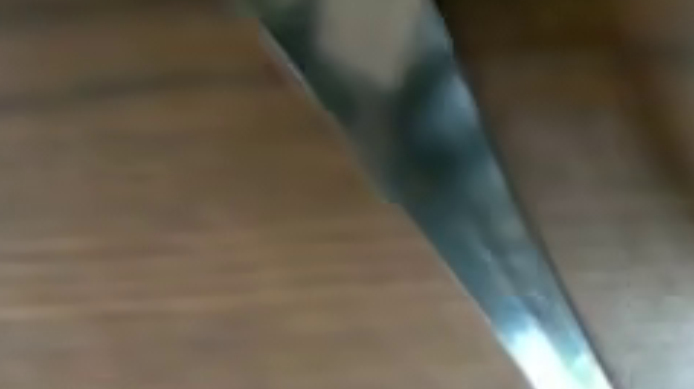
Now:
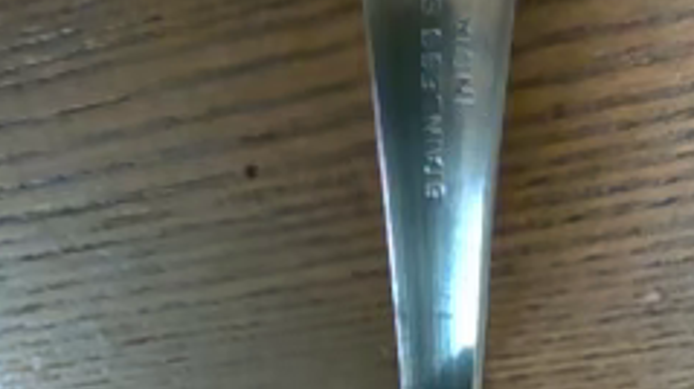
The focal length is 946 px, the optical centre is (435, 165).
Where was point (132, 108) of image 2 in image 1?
[267, 250]
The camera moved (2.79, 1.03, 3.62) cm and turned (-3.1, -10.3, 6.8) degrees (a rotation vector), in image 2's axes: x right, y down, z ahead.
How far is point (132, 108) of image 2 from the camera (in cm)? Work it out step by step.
Same point in image 1: (267, 250)
Lens distortion: small
Corrected for the turn = (267, 250) rotated by (3.1, 10.3, -6.8) degrees = (447, 207)
Shift in x = 447 - 132 = 315 px
Pixels from centre = 447 - 435 = 12 px
Depth = (focal length × move right - pixels from centre × move ahead) / shift = (946 × 2.79 - 12 × 3.62) / 315 = (2639.34 - 43.44) / 315 = 2595.9 / 315 = 8.2 cm
